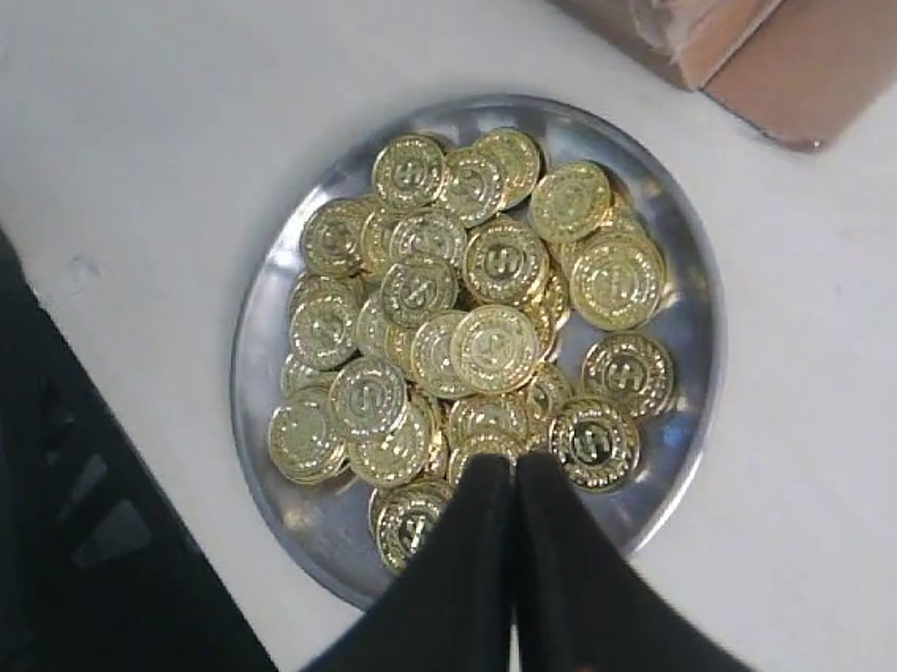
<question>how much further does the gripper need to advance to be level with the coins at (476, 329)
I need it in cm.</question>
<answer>Still 17.5 centimetres.</answer>
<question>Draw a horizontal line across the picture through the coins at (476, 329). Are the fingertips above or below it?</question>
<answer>In the picture, the fingertips are below the coins at (476, 329).</answer>
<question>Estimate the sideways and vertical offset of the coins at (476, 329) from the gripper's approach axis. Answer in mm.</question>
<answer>Move 10 millimetres to the left and 43 millimetres down.</answer>
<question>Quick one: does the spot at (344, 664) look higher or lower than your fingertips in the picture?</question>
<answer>The spot at (344, 664) is lower in the picture.</answer>
